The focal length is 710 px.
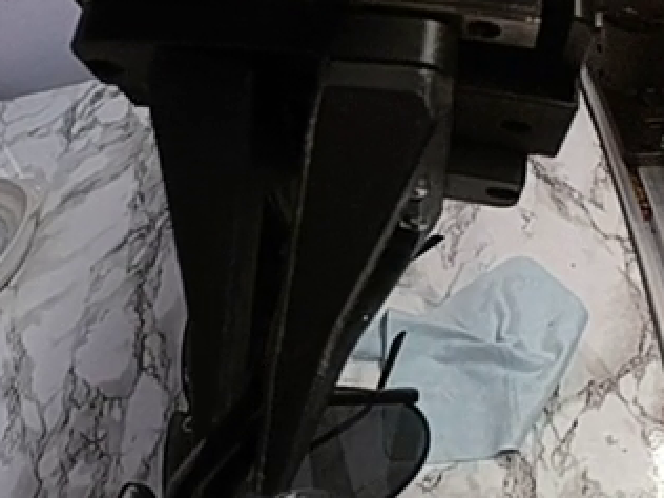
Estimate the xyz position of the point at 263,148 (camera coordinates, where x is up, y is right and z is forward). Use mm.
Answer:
(18, -12, 127)

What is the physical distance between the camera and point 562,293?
0.406 metres

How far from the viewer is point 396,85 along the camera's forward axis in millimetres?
114

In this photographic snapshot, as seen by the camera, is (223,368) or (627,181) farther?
(627,181)

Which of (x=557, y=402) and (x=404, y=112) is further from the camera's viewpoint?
(x=557, y=402)

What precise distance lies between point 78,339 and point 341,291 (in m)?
0.384

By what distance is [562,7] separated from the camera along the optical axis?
0.120 metres

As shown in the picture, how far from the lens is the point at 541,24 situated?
0.124 meters

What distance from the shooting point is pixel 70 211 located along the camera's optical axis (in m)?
0.573

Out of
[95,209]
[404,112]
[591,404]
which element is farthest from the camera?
[95,209]

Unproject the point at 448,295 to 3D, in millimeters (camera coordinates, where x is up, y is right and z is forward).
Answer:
(-27, 70, 424)

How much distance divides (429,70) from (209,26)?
0.131ft

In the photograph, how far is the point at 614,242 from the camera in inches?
16.81

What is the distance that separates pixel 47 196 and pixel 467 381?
16.26 inches

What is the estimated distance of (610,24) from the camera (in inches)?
19.47

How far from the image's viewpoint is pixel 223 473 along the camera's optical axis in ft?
0.389

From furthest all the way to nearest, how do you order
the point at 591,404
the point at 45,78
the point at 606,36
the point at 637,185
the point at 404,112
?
the point at 45,78
the point at 606,36
the point at 637,185
the point at 591,404
the point at 404,112

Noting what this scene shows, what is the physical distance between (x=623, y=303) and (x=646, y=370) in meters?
0.048

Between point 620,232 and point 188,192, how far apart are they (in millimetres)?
375

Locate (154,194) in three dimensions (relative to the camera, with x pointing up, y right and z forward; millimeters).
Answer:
(45, -143, 562)

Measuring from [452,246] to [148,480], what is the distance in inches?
9.25

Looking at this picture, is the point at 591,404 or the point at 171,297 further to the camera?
the point at 171,297

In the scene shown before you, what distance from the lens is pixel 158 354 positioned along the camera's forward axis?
435mm
